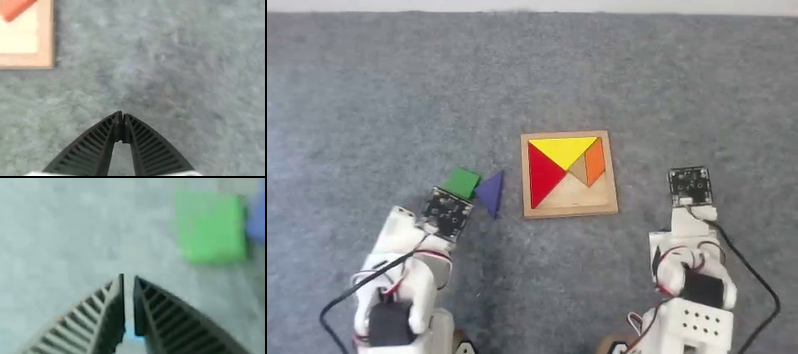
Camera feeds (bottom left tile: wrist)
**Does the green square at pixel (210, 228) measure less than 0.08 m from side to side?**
yes

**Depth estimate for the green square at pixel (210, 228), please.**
0.210 m

